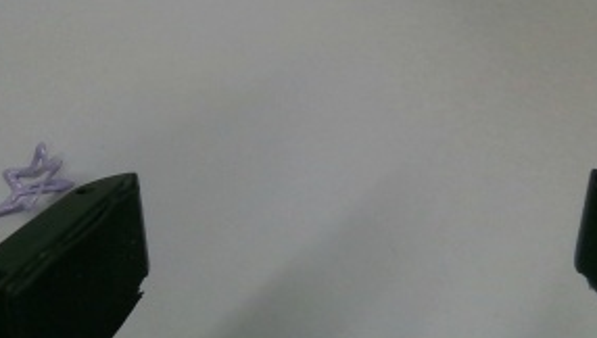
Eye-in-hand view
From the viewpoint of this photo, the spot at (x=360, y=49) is 0.222 metres away.
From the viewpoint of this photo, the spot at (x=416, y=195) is 0.175 metres away.
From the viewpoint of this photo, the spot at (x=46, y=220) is 0.073 metres away.
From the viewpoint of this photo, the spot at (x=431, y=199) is 0.174 metres away.
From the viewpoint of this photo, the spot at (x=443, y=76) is 0.214 metres away.
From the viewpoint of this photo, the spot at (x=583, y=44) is 0.233 metres away.
